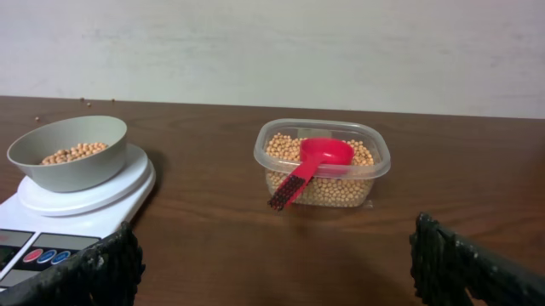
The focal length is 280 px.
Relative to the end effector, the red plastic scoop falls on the right.
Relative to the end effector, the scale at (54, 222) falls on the left.
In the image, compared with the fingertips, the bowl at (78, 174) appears higher.
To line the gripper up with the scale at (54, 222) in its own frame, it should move 23.3 cm left and 12.0 cm down.
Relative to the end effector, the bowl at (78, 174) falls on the left.
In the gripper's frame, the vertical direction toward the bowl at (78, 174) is down.
